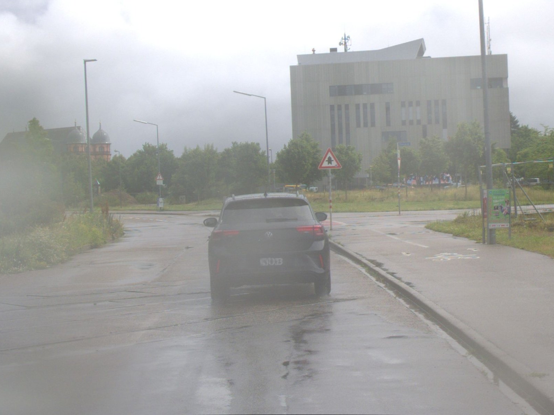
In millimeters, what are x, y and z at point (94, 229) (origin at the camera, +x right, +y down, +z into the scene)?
(-6284, 747, 40958)

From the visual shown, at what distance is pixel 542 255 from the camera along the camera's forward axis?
22.5 m

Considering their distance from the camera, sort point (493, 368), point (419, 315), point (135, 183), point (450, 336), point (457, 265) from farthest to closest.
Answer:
point (457, 265)
point (135, 183)
point (419, 315)
point (450, 336)
point (493, 368)

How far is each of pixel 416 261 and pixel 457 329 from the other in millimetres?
10176

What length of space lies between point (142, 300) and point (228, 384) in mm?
2592

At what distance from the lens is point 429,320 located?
13811mm

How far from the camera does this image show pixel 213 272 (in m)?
16.4

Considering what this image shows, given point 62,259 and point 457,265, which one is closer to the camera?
point 457,265

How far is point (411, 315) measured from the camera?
47.1ft

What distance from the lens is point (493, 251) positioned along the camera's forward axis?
24224 millimetres

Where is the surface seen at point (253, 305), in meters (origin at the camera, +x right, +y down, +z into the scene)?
(-0.33, 1.34, 16.38)

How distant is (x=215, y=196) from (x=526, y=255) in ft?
27.4

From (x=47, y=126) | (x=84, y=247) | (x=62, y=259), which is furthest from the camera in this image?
(x=47, y=126)

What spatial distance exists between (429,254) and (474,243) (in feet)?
11.2

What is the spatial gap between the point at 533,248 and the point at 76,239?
16.2 m

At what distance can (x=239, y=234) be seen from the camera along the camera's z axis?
1638 cm

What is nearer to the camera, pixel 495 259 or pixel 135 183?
pixel 135 183

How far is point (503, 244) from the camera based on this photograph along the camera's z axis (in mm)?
26576

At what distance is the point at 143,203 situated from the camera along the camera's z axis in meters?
16.3

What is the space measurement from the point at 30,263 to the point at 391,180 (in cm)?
1687

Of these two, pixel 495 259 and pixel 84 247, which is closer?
pixel 495 259

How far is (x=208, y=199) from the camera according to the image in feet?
53.5

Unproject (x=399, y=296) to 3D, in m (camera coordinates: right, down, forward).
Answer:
(1.74, 1.25, 16.85)
